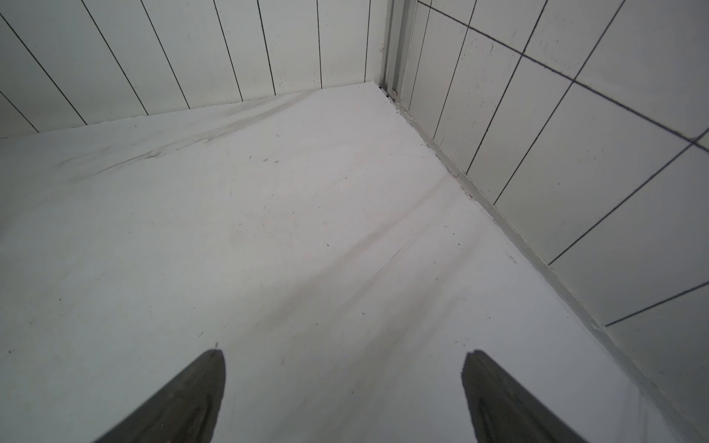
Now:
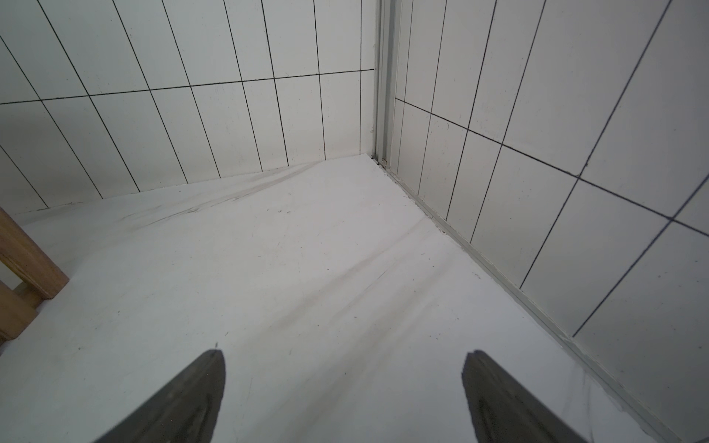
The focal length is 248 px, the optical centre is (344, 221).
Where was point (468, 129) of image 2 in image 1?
[522, 53]
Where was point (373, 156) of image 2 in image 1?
[382, 85]
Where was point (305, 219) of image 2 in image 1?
[298, 172]
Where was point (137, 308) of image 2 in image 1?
[85, 295]
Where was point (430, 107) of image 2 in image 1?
[468, 18]
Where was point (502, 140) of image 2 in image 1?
[575, 74]
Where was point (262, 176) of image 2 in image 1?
[242, 108]
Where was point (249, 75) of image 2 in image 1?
out of view
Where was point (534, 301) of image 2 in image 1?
[566, 282]
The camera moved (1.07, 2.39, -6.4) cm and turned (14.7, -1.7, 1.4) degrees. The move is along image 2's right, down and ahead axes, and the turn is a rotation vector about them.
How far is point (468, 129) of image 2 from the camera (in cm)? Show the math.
In image 1: (522, 53)
Lens distortion: small, but non-square pixels can throw off triangulation
Depth by eye ≈ 32.1 cm
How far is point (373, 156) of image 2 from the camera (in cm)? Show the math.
In image 1: (382, 85)
Lens distortion: small, but non-square pixels can throw off triangulation
Depth by eye ≈ 53.9 cm
